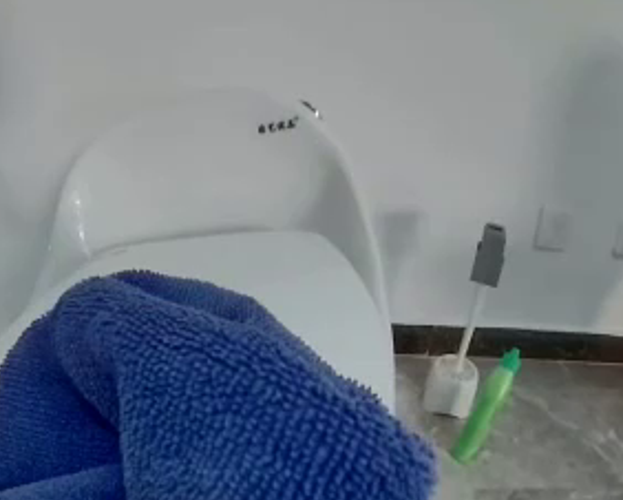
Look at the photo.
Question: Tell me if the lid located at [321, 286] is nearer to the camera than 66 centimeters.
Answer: Yes.

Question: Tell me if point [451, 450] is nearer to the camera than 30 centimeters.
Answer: No.

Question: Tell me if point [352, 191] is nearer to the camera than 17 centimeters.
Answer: No.

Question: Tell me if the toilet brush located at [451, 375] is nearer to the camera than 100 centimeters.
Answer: Yes.

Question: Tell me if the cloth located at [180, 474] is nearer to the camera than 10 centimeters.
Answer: Yes.

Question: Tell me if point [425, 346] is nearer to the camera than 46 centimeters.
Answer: No.

